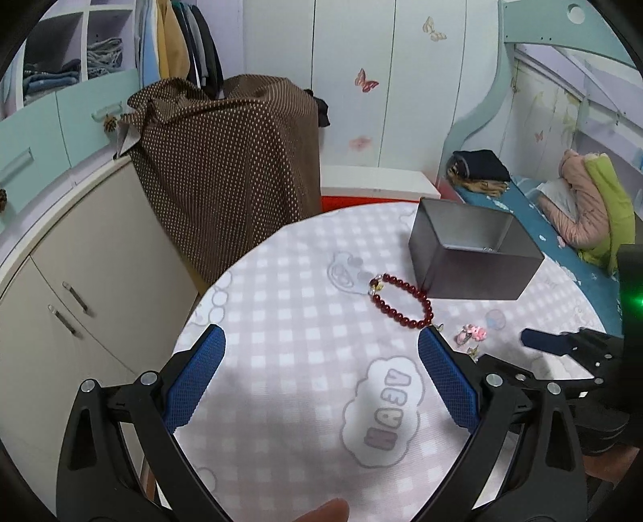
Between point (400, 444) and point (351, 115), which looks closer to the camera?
point (400, 444)

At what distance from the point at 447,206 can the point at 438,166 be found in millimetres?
1250

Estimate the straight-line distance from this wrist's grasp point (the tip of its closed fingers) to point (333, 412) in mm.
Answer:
84

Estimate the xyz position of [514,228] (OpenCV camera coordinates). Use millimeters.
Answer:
(248, -39, 246)

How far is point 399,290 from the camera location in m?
0.247

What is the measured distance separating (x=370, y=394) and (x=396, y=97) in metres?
1.328

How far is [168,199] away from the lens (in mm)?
677

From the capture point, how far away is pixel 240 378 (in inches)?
6.87

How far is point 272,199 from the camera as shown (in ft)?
2.021

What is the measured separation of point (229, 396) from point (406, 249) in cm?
25.2

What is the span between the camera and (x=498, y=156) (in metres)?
1.159

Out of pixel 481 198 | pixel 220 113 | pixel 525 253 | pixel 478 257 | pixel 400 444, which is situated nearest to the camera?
pixel 400 444

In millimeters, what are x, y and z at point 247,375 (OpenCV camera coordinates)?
(-60, 94, 177)

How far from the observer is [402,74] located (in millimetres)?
947

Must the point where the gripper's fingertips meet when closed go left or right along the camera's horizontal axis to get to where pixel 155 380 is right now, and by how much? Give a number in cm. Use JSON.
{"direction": "left", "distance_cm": 5.5}

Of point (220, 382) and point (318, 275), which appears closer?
point (220, 382)

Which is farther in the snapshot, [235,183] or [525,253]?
[235,183]

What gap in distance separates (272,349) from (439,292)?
171 millimetres

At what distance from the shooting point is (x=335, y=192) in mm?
1109

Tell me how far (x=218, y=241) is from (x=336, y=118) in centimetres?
88.7

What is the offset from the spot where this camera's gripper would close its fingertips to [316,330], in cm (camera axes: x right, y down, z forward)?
(-0.5, 2.9, 8.2)

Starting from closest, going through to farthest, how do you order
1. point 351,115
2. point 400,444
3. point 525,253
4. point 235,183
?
point 400,444 < point 525,253 < point 235,183 < point 351,115

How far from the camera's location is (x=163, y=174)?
1.944 feet

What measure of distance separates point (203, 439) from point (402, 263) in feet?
0.878

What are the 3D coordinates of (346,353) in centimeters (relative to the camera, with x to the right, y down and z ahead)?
(2.0, 8.0, 19.5)

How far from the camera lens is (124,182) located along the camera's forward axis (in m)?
0.515

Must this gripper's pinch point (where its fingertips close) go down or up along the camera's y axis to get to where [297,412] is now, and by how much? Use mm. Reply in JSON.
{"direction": "down", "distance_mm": 79}
